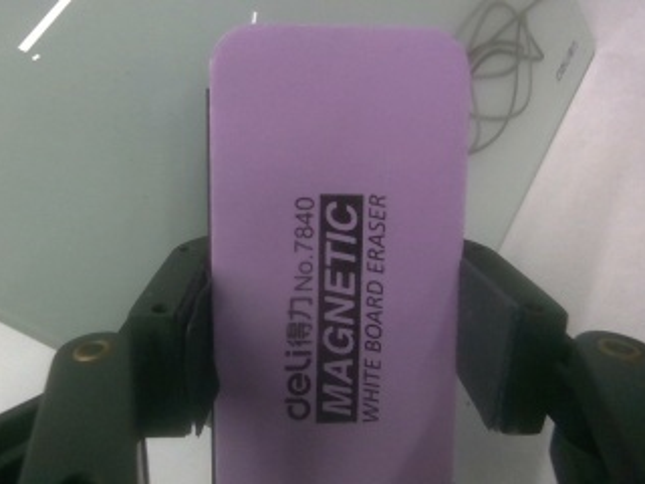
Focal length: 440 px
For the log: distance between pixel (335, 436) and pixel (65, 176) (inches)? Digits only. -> 3.0
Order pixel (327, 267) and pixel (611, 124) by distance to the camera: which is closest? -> pixel (327, 267)
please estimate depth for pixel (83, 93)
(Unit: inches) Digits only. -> 3.5
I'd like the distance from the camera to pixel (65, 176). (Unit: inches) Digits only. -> 3.5
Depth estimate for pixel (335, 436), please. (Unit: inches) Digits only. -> 3.3
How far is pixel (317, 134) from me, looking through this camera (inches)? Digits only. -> 3.2
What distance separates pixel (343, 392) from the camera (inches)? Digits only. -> 3.3
